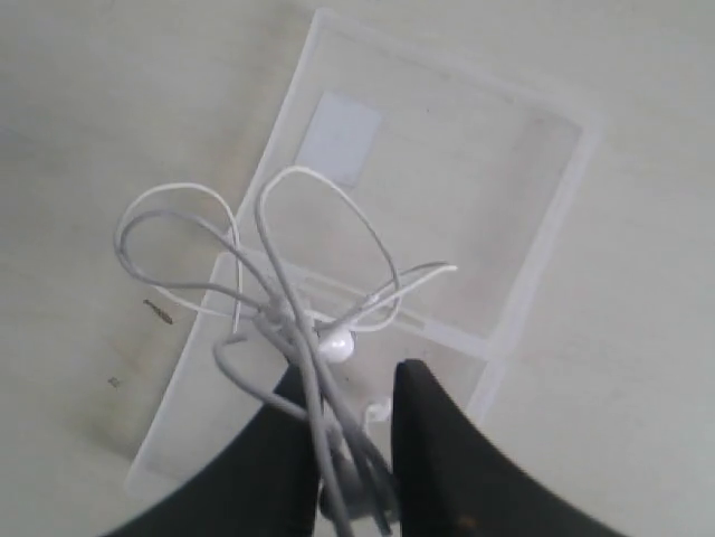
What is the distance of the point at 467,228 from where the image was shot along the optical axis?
0.212 metres

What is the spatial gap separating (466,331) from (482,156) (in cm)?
6.8

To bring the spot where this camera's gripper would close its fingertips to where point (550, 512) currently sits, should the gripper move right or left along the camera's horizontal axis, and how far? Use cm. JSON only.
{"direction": "right", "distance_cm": 2.2}

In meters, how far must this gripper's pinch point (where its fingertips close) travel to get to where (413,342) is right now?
0.095

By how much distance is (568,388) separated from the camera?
211mm

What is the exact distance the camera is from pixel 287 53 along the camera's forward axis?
0.216 metres

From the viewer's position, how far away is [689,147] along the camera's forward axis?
0.693 ft

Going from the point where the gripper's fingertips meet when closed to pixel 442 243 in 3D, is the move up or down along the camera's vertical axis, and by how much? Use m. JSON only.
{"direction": "up", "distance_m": 0.033}

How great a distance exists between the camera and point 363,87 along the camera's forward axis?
214 millimetres

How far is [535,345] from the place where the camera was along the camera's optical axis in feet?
0.695

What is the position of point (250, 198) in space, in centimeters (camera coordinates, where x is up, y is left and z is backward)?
(1.9, 4.1, -21.5)

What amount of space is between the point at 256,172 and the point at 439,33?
89mm

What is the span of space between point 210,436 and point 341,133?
0.128 m

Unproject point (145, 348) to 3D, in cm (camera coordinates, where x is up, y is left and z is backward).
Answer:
(-4.0, 8.2, -21.6)

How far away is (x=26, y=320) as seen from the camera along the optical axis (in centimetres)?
21.8

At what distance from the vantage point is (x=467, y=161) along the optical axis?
0.213m

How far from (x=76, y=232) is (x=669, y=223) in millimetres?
229

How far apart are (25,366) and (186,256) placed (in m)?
0.076

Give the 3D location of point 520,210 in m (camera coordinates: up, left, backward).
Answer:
(0.014, -0.063, -0.212)

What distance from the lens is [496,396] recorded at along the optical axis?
0.695ft

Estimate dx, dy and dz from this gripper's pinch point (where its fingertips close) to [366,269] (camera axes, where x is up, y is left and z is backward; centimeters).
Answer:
(2.3, -0.5, -9.3)

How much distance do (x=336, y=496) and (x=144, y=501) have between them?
180 mm
